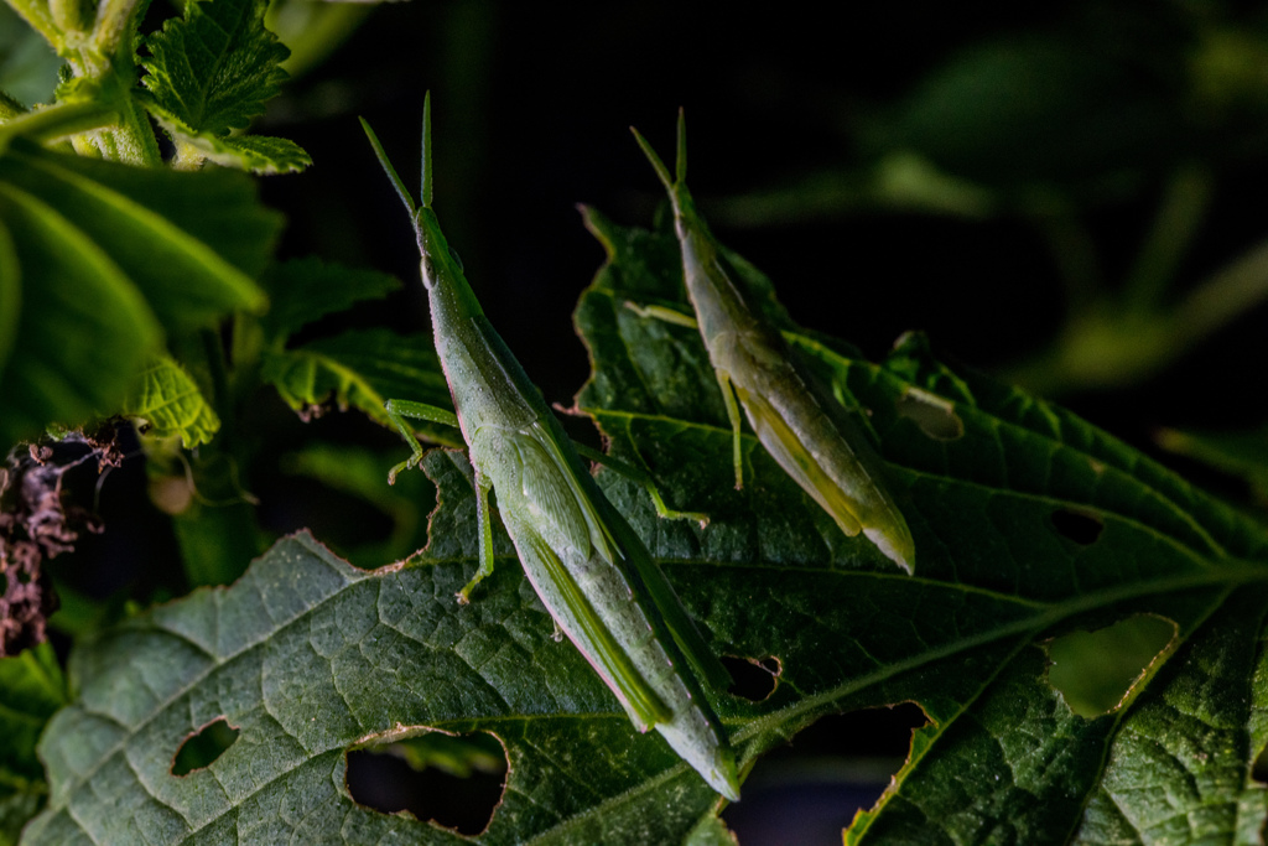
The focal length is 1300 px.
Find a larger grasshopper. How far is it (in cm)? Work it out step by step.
Pixel: (560, 515)
Edge pixels: (367, 124), (732, 799)
Span in pixels = √((732 − 367)² + (799 − 124)²) = 767 px
Actual span ≈ 4.3 cm
Distance = focal length × actual span ÷ span in pixels = 1300 × 4.3 ÷ 767 = 7.3 cm
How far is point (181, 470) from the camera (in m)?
0.08
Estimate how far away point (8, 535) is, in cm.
7.3
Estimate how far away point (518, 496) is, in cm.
7.6
